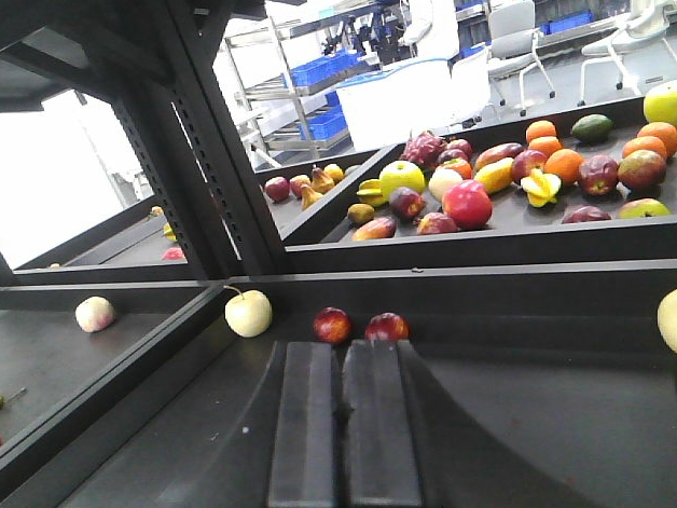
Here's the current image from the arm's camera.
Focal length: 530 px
[request] Estimate the distance from the camera to the spot at (267, 282). Measure in mm. Just the number.
[reply] 987
[request] Between the spot at (409, 477) and the spot at (267, 282), what's the distance in mm? Just the number.
[reply] 923
[request] Tell me which of the spot at (409, 477) and the spot at (175, 331) is more distant from the lens.
[reply] spot at (175, 331)
[request] Which sits in front relative to the camera, the spot at (129, 108) or the spot at (371, 172)?
[reply] spot at (129, 108)
[request] How far is the spot at (400, 319) from where the picture was taken in mm? Just the number.
[reply] 762
[request] Camera distance of the spot at (66, 31) in mm? Just the number.
[reply] 756
[request] So how far is the spot at (66, 31) from the spot at (400, 319) in mm? Just the number.
[reply] 627
[request] In three-dimensional space, how far apart are the spot at (129, 108) and the spot at (175, 331) in mm? Just the number.
[reply] 414
